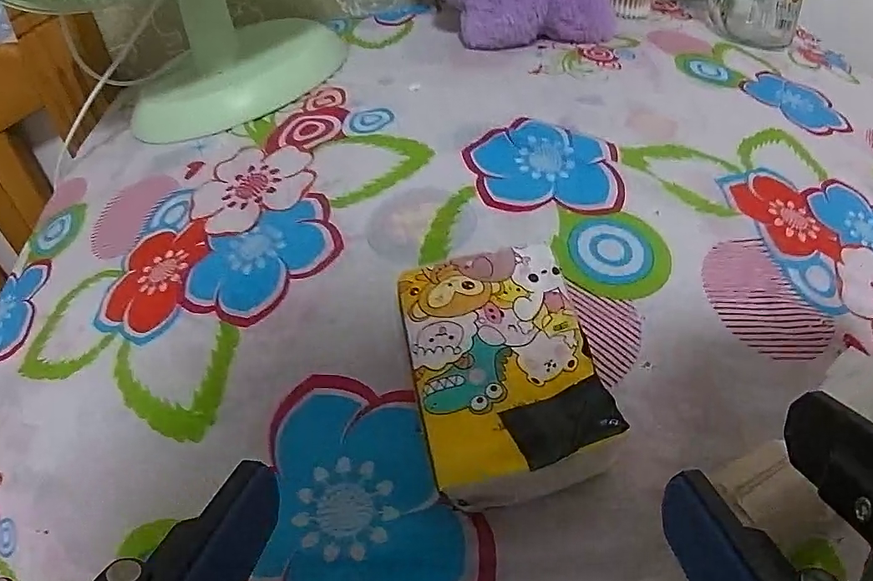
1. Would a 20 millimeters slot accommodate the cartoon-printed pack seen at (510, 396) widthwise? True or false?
false
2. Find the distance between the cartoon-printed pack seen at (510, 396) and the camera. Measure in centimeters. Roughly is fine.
13 centimeters
